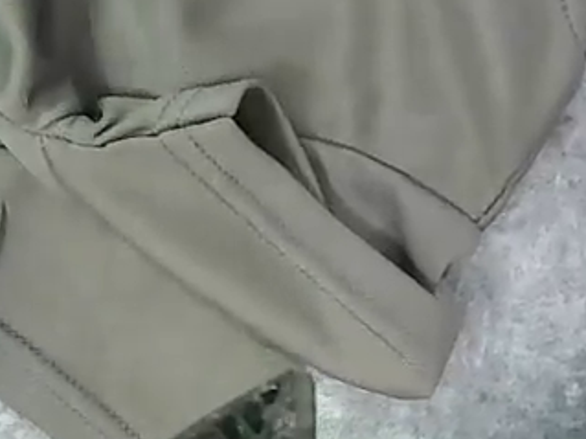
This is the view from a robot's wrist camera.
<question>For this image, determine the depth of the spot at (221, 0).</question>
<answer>23.6 centimetres</answer>
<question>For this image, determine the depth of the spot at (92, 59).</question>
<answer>23.8 centimetres</answer>
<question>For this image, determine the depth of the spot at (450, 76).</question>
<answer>24.0 centimetres</answer>
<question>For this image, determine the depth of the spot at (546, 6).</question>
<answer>23.7 centimetres</answer>
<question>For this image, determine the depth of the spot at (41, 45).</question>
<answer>23.6 centimetres</answer>
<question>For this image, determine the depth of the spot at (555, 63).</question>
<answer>24.0 centimetres</answer>
